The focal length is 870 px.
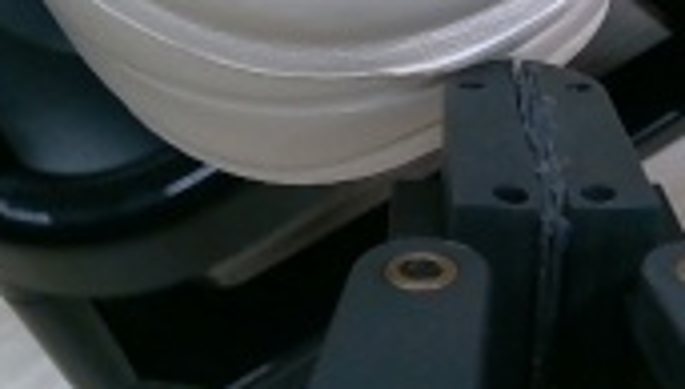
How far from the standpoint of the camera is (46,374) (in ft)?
0.844

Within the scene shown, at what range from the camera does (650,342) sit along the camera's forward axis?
0.071m

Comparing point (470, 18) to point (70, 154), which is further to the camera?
point (70, 154)

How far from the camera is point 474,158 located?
0.086 metres

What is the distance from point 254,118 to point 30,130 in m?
0.067

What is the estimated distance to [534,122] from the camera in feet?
0.303

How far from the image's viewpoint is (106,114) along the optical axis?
161 mm

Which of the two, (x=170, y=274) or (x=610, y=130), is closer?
(x=610, y=130)

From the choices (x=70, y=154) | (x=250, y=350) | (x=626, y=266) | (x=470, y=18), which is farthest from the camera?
(x=250, y=350)

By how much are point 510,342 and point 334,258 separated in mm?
170

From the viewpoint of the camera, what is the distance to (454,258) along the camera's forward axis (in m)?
0.074

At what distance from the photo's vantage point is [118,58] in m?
0.103

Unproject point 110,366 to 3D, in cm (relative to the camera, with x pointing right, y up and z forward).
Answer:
(-5.0, -3.7, 20.6)

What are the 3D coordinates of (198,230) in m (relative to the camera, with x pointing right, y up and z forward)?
(-0.024, -0.006, 0.157)

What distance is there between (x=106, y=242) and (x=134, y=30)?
66 millimetres

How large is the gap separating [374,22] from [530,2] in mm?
23

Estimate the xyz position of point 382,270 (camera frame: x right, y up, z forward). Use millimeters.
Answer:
(4, -6, 73)

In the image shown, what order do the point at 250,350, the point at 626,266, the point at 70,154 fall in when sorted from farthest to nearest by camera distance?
1. the point at 250,350
2. the point at 70,154
3. the point at 626,266

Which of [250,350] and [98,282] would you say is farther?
[250,350]

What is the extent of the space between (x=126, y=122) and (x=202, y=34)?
69mm

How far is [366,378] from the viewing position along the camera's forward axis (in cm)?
6.2

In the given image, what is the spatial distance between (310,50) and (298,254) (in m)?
0.161

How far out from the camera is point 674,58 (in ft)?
0.916
